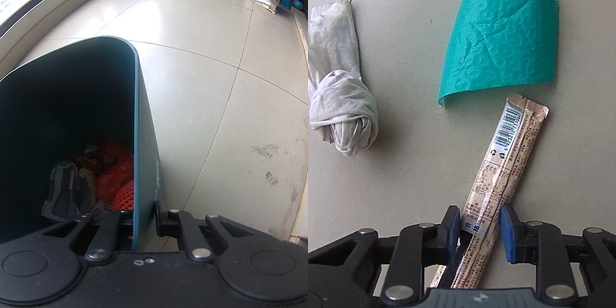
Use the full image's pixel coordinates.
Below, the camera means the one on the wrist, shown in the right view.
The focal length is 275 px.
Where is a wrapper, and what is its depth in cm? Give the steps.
Location: (501, 166)
Endpoints: (472, 186), (509, 200)
Size in pixels = √((509 − 472)² + (200 − 186)²) = 40 px
Real size ≈ 2.5 cm
Depth = focal length × real size ÷ size in pixels = 275 × 2.5 ÷ 40 = 17.2 cm
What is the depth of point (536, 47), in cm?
18.3
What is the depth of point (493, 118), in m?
0.193
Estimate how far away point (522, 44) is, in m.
0.178
